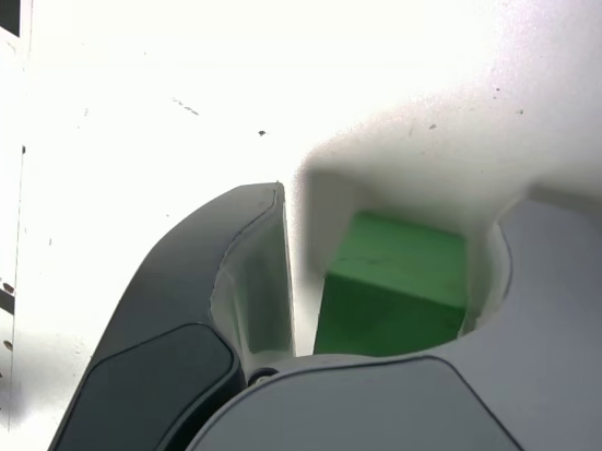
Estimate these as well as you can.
Q: Guess how far point 42,287 is from the lens. Write numbers in words.
A: Ten inches
Q: What depth would a depth sensor at the camera report for point 308,134? Write numbers in words.
A: Six inches
Q: how far is point 110,101 from point 151,221 in real life
Write numbers in words.
A: Two inches
Q: What's the camera's distance to point 110,101? Write numbers in words.
A: Seven inches
Q: Between point 552,184 and point 268,85, how far is it? Write numbers in words.
A: Four inches
